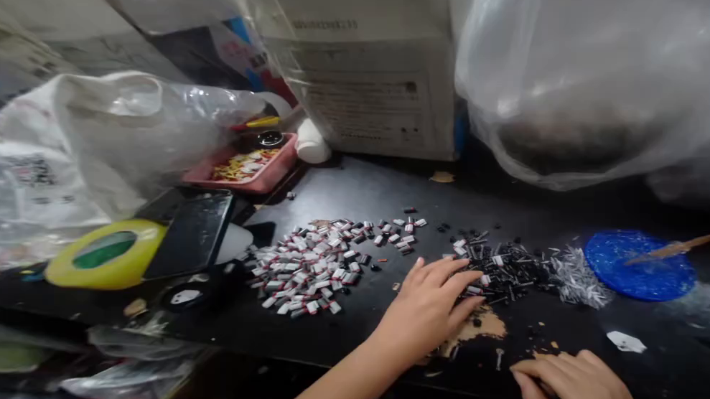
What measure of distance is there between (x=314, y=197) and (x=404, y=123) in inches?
9.67

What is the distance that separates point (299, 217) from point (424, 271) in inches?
10.88

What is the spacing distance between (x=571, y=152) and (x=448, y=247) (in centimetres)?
31.7

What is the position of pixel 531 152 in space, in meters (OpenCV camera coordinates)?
(0.309, -0.122, 0.353)

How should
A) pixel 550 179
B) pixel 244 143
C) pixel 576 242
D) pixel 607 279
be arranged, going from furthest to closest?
pixel 244 143 → pixel 550 179 → pixel 576 242 → pixel 607 279

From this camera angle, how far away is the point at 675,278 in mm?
154

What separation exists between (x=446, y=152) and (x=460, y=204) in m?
0.15

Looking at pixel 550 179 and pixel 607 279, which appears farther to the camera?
pixel 550 179

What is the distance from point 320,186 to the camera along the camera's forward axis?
0.52m

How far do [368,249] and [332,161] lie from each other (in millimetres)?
308

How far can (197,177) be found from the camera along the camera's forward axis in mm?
579

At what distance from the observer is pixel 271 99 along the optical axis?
0.65 meters

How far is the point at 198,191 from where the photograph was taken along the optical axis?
0.56m

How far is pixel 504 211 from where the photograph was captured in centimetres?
33.5

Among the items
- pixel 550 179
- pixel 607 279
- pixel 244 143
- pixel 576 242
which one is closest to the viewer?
pixel 607 279

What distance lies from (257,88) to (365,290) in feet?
2.54

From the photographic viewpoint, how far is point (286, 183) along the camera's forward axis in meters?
0.56

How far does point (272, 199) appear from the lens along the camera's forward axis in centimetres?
53.5

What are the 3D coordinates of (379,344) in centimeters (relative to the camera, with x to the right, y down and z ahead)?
(2.0, 18.2, 20.6)

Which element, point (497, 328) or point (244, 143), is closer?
point (497, 328)

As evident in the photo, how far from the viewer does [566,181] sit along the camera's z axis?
0.874 ft

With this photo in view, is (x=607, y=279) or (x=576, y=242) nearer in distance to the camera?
(x=607, y=279)

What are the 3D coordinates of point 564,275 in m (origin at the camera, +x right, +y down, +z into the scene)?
(0.258, 0.131, 0.214)
